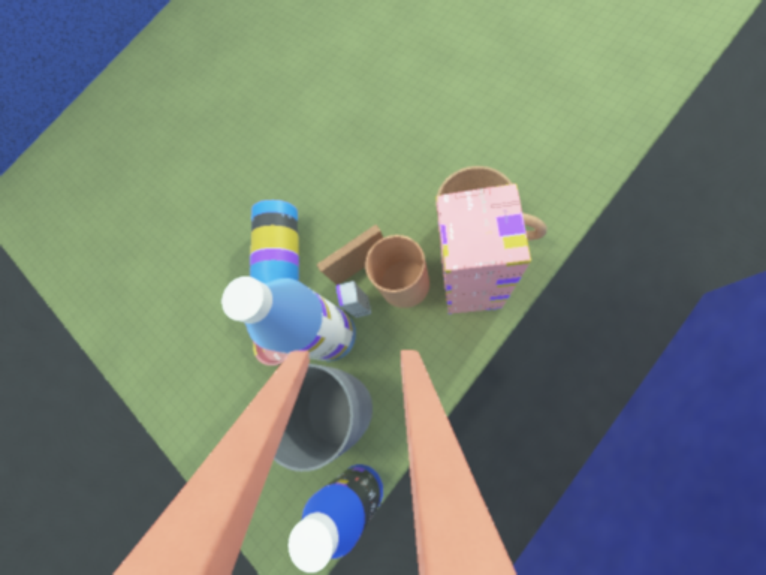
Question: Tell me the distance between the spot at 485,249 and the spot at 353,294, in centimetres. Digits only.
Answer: 14.9

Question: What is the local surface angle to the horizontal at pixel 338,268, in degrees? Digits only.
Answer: 89

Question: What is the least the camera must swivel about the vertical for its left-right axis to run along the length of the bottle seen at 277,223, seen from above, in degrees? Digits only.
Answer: 85

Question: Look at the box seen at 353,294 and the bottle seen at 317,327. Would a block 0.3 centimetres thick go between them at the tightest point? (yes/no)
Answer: yes

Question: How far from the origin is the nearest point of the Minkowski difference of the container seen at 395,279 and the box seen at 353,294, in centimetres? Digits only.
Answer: 1.7

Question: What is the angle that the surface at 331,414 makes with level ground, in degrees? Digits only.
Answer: 0

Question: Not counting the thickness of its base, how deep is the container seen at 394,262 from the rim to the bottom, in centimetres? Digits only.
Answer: 7.1

